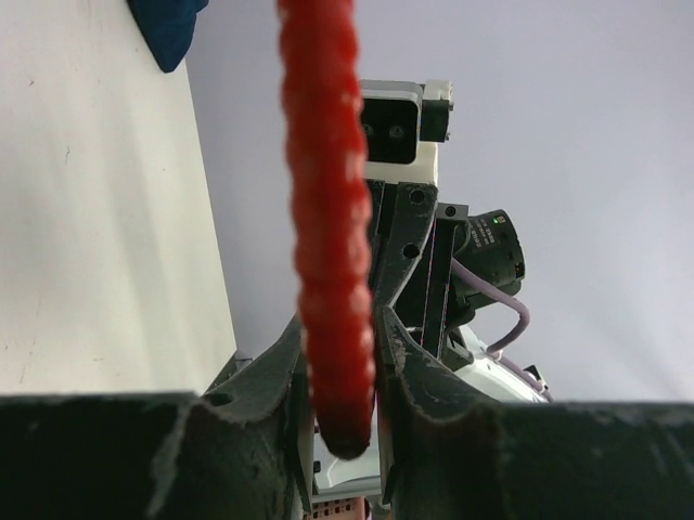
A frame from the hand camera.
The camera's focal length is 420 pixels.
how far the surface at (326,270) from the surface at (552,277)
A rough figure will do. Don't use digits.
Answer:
eight hundred thirty-one millimetres
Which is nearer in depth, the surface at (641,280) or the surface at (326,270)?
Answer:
the surface at (326,270)
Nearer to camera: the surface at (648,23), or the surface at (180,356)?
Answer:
the surface at (180,356)
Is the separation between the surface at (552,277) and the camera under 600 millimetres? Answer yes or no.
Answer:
no
